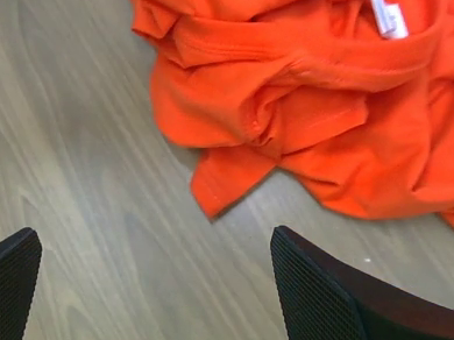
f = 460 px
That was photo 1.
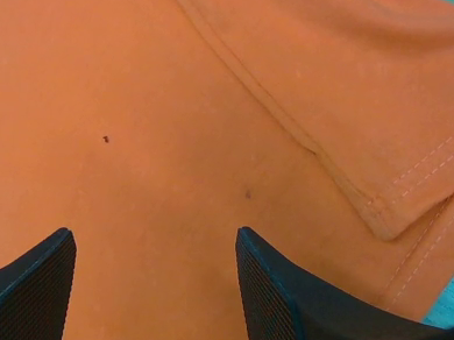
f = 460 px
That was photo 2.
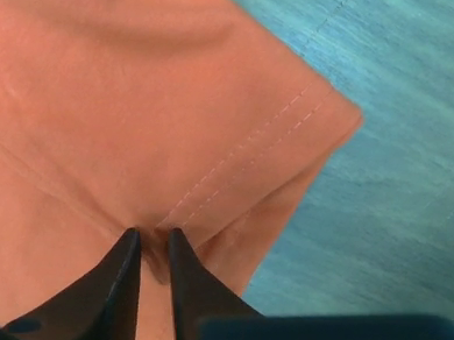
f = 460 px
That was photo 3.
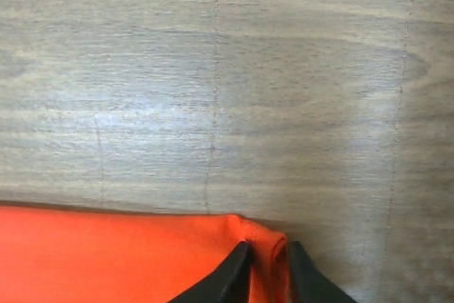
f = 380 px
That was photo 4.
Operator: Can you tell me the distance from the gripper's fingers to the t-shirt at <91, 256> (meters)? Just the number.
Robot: 0.078
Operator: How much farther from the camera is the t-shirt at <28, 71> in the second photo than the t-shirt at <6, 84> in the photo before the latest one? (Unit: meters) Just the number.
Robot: 0.118
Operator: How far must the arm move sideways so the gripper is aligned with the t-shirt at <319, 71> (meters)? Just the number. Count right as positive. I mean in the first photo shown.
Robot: 0.088
